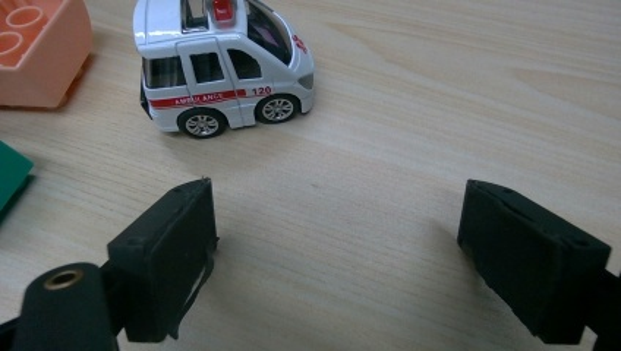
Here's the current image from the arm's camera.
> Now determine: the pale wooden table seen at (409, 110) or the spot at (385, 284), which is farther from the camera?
the pale wooden table seen at (409, 110)
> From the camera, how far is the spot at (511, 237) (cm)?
about 6.9 cm
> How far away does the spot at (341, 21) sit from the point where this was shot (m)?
about 0.158 m
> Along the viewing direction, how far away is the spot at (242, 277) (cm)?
about 9.7 cm
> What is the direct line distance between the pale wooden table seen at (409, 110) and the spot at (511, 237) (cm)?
about 7.3 cm
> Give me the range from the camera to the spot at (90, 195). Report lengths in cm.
about 11.1 cm
